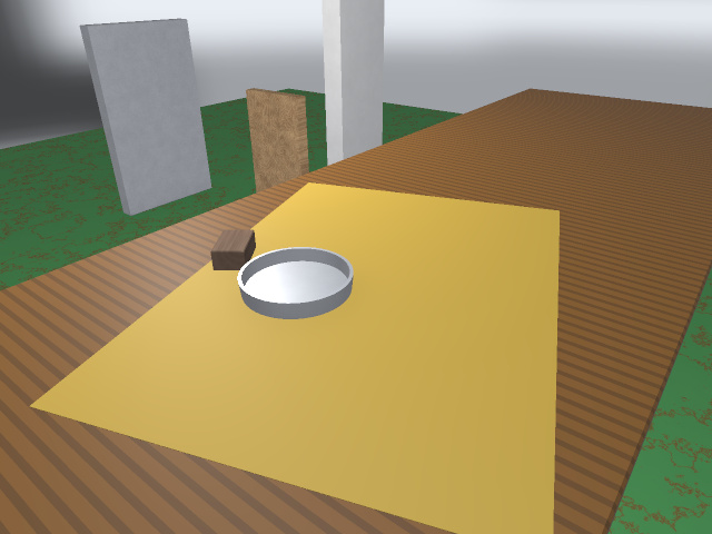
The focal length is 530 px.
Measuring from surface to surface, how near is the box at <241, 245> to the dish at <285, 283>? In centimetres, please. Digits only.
1.1
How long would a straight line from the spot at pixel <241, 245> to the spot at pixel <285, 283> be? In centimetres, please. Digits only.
6.6
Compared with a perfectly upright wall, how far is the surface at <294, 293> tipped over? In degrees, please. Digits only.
90
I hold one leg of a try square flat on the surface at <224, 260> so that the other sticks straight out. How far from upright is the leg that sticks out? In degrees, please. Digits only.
90
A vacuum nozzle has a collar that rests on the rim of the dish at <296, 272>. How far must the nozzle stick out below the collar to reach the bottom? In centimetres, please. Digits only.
1.4
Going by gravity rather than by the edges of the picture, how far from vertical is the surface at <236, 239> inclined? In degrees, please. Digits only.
90
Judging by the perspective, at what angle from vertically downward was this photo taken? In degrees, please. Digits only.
61
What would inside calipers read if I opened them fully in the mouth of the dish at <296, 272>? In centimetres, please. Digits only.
9.8
